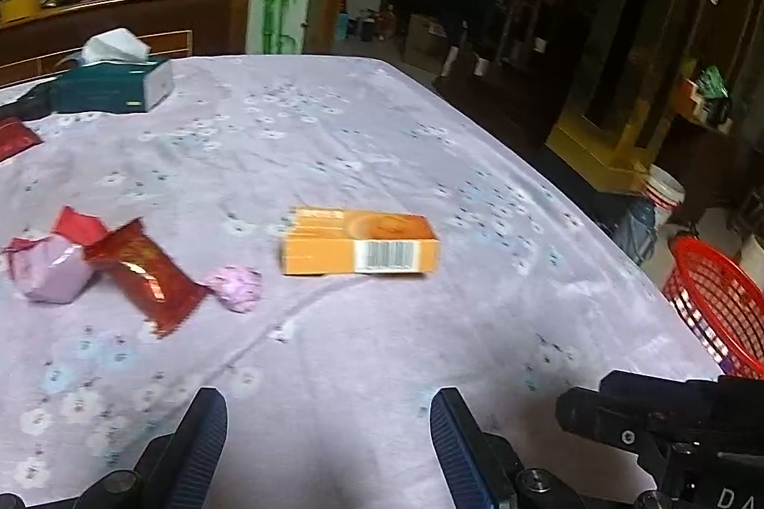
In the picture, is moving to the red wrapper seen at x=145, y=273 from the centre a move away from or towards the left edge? Towards
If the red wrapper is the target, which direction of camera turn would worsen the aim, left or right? Right
